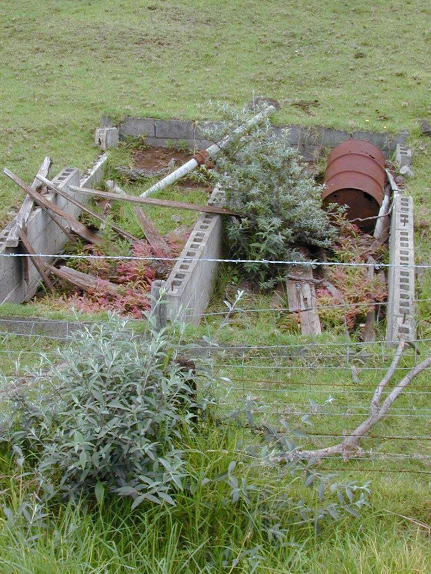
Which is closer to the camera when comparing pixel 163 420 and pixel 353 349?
pixel 163 420

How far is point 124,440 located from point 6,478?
0.75 m

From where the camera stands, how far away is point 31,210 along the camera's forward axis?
27.7ft

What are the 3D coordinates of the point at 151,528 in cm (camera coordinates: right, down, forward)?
(-30, 113, 344)

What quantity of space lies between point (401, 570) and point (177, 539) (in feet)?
3.36

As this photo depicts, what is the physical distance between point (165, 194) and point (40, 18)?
8.10 m

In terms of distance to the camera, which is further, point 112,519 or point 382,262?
point 382,262

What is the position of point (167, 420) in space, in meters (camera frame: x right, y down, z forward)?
(-0.24, 0.66, 3.64)

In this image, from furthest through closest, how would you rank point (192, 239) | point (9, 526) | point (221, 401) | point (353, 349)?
point (192, 239) → point (353, 349) → point (221, 401) → point (9, 526)

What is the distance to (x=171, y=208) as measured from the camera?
9.60m

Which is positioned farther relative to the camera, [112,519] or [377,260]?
[377,260]

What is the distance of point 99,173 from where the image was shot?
10.4 meters

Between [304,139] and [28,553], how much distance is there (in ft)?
29.7

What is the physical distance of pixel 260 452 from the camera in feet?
12.2

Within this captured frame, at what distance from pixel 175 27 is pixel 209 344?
506 inches

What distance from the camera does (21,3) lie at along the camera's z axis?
55.0 ft

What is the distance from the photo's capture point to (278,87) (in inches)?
517

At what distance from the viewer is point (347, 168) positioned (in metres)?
9.50

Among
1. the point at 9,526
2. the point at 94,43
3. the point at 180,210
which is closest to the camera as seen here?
the point at 9,526

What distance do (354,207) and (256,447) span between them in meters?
6.03

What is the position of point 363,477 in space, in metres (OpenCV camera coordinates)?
(0.84, 1.08, 4.23)

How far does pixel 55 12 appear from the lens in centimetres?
1631

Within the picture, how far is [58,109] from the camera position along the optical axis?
12.1 meters
